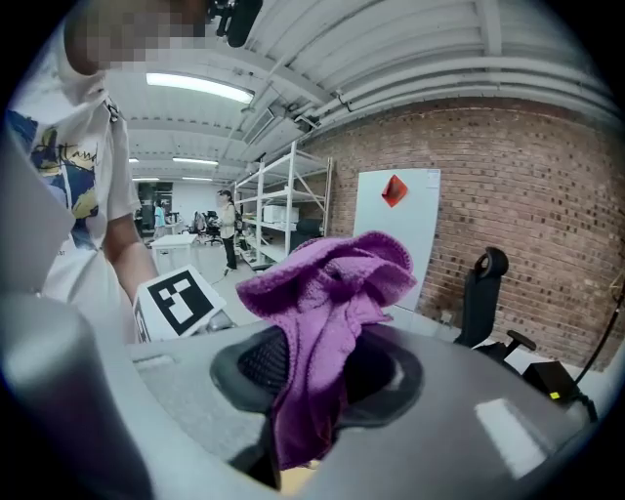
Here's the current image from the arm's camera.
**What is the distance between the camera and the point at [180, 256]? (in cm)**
255.4cm

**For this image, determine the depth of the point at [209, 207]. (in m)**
5.058m

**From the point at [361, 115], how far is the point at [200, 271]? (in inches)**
146.6in

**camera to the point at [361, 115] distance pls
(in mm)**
1413mm

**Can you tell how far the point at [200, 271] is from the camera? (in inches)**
99.3in

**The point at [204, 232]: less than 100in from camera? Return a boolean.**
False

